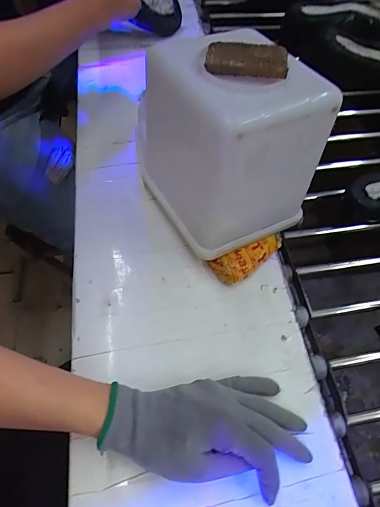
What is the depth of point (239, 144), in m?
0.326
